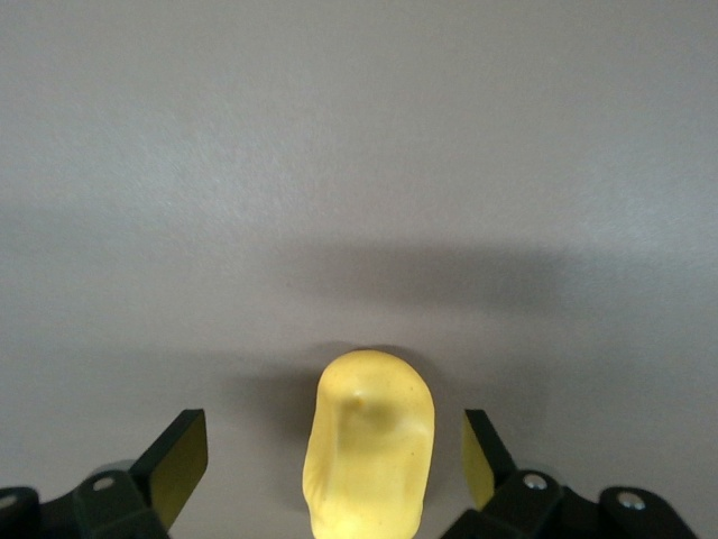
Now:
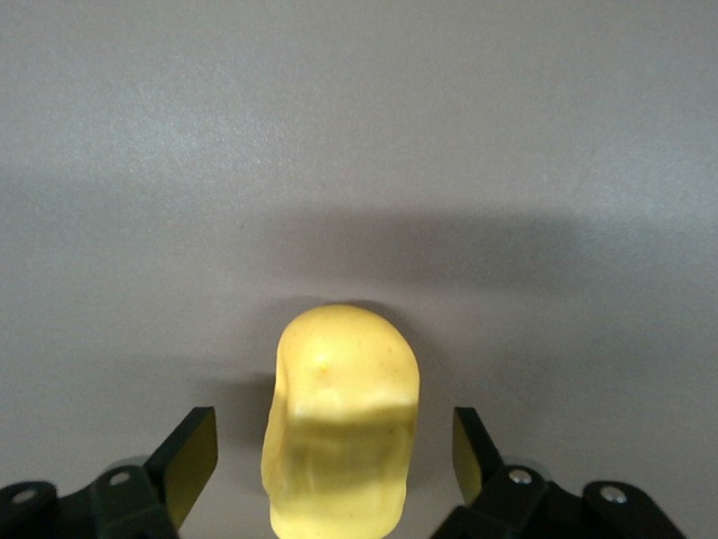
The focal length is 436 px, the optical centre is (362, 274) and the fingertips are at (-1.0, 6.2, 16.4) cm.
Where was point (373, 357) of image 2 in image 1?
[398, 394]
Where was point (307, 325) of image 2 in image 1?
[345, 367]
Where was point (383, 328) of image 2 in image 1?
[405, 370]
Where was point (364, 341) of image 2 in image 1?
[391, 381]
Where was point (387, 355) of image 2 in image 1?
[409, 392]
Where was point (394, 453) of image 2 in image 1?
[415, 471]
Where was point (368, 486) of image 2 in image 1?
[394, 499]
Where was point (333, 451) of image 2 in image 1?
[365, 469]
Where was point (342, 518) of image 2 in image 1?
[373, 525]
